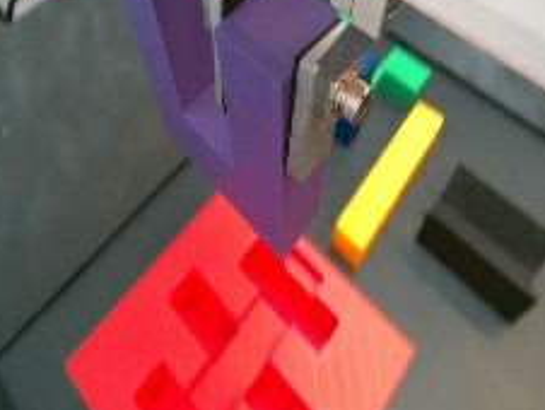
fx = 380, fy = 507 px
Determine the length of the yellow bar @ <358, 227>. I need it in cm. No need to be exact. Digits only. 20
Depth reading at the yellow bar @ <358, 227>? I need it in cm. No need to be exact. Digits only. 42
